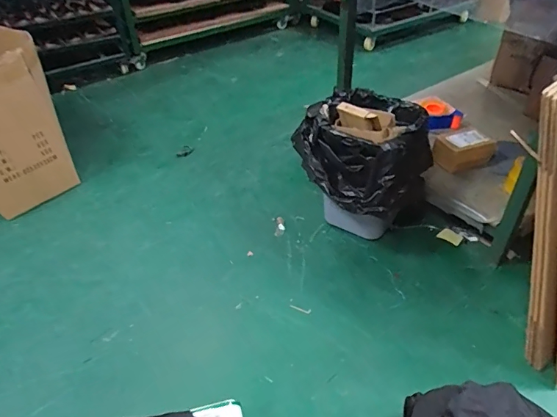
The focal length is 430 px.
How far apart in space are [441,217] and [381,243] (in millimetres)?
239

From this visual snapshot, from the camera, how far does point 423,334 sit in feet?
3.675

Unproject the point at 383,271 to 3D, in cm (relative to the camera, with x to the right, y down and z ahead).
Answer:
(32.1, 19.2, 130.8)

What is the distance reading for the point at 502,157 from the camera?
1405mm

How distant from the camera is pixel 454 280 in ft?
4.167

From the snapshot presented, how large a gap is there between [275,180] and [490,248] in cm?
80.8

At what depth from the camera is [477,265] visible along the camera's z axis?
130.4 cm

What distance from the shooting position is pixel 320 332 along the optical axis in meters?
1.166

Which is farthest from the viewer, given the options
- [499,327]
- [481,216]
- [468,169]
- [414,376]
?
[468,169]

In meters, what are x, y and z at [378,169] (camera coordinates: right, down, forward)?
(0.273, -0.108, 1.172)

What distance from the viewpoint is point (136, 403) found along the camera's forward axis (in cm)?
105.0

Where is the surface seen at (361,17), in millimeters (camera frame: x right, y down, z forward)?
(450, -1042, 2327)

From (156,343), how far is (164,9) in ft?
6.417

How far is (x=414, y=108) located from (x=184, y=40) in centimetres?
166.5

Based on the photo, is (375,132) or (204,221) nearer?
(375,132)

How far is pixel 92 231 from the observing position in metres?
1.470

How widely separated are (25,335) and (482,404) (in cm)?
114.0

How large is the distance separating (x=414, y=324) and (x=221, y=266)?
0.595 meters

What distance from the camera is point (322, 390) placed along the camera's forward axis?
1030mm

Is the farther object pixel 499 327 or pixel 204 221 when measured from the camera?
pixel 204 221

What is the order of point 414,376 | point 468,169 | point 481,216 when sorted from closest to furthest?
point 414,376 < point 481,216 < point 468,169

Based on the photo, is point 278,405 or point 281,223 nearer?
point 278,405

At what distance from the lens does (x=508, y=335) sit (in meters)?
1.130
